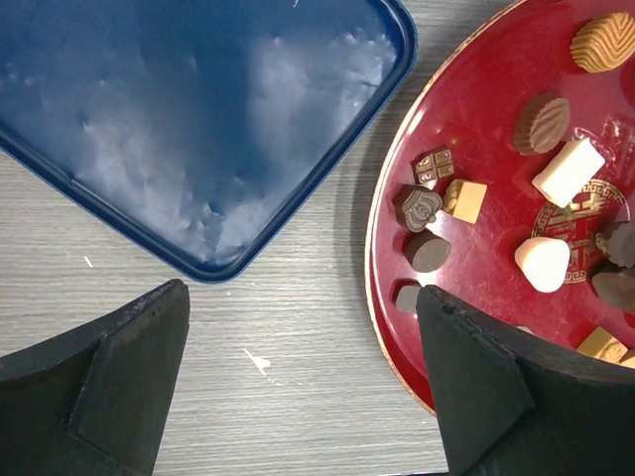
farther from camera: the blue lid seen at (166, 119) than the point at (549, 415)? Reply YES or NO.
YES
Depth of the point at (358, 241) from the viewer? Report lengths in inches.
10.5
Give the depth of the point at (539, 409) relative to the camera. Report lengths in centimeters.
7.2
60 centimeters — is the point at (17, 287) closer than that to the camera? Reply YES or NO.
YES
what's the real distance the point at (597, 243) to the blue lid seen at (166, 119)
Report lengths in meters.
0.276
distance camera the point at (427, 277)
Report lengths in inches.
10.8
